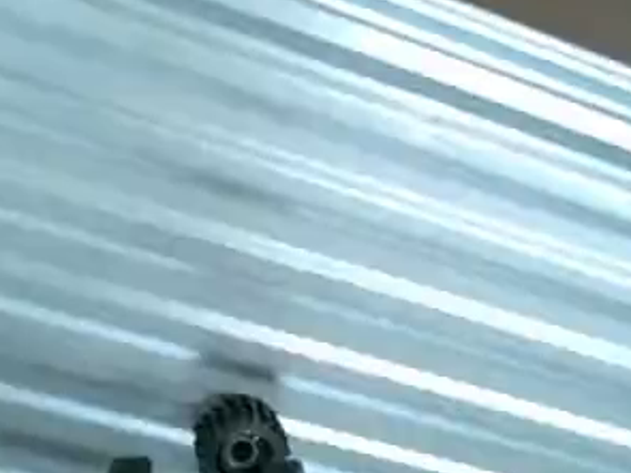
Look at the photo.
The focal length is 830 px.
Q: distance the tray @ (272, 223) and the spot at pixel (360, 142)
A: Roughly 2.7 cm
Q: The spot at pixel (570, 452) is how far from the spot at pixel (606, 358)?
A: Roughly 2.6 cm
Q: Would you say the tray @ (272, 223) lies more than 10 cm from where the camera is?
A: Yes
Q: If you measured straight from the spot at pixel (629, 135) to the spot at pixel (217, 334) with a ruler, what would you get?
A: Roughly 10.7 cm
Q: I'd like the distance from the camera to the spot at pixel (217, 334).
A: Roughly 19.1 cm
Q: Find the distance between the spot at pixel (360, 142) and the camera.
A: Roughly 18.9 cm
